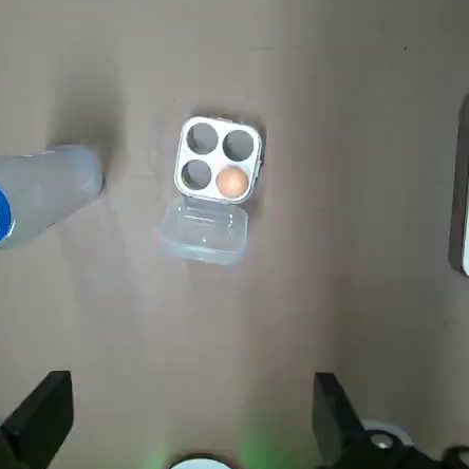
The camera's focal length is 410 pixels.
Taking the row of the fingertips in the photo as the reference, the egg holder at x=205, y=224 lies above it.
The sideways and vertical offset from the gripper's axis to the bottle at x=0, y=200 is 18.0 cm left and 6.5 cm up.
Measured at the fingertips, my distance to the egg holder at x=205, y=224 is 37.9 cm.
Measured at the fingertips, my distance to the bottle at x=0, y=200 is 27.6 cm.
